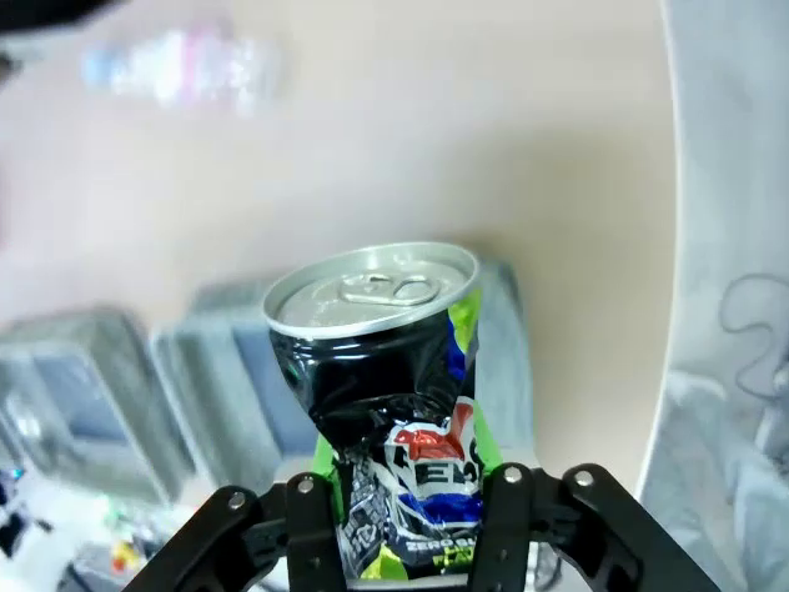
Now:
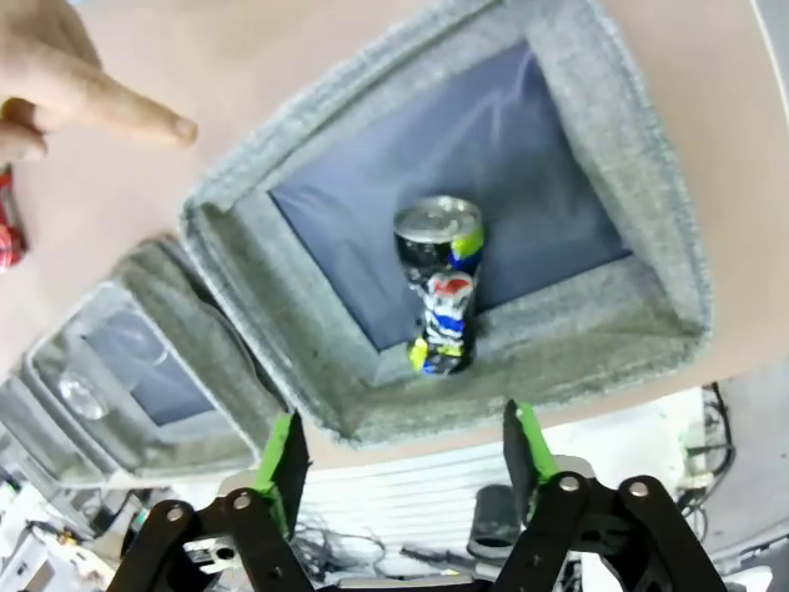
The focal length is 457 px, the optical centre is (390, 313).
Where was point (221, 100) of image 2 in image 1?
[208, 229]
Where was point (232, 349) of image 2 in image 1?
[163, 417]
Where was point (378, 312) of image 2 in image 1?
[290, 431]
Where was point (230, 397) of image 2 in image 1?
[154, 458]
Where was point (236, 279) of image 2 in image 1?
[186, 384]
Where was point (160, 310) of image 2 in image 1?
[114, 380]
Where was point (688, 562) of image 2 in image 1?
on the gripper
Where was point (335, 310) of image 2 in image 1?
[256, 418]
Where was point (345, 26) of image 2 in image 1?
[329, 219]
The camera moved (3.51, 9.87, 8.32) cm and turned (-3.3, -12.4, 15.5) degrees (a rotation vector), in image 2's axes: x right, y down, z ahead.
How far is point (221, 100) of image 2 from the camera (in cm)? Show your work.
Same point in image 1: (208, 229)
Lens distortion: too large to triangulate
Depth by eye: about 29.7 cm
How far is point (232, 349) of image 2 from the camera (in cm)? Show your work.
Same point in image 1: (163, 417)
Lens distortion: too large to triangulate
Depth by eye: about 39.8 cm
